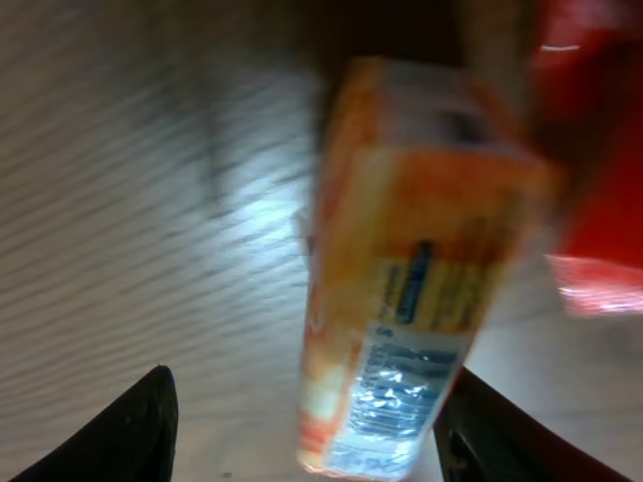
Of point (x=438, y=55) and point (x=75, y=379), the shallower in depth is point (x=438, y=55).
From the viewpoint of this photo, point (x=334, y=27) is 9.0 cm away.
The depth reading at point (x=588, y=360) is 15.5 cm.
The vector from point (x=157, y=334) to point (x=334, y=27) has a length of 10.8 cm.
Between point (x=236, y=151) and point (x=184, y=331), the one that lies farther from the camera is point (x=184, y=331).
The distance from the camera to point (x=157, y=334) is 14.2 cm.
